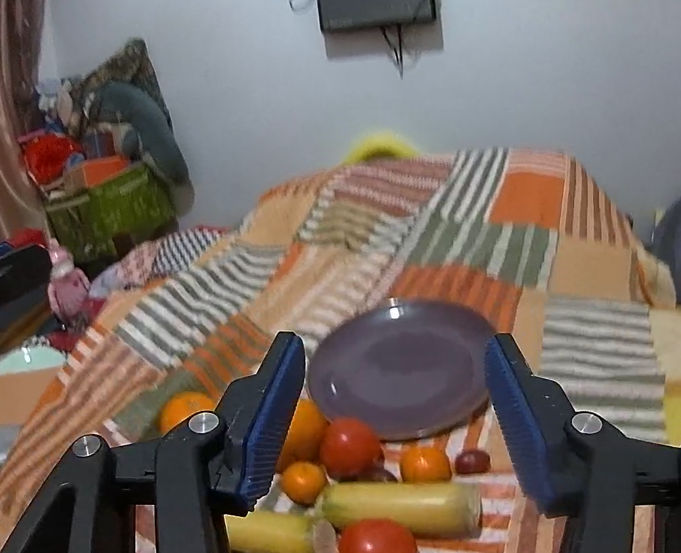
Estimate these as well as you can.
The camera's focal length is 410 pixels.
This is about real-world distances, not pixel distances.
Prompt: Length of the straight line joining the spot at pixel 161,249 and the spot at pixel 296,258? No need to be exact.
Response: Around 25 inches, point to point.

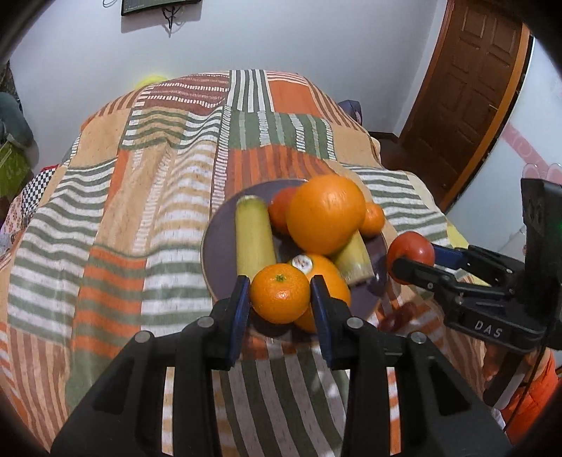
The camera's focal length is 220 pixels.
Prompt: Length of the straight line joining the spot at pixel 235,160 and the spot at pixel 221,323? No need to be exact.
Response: Around 11 inches, point to point.

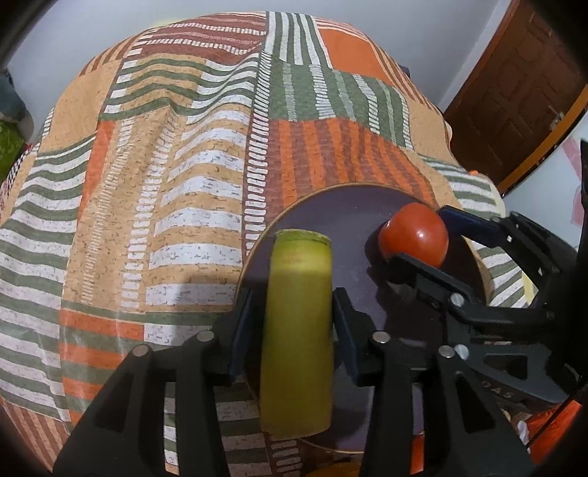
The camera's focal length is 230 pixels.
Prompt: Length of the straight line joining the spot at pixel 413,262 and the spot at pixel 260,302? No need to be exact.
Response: Around 3 inches, point to point.

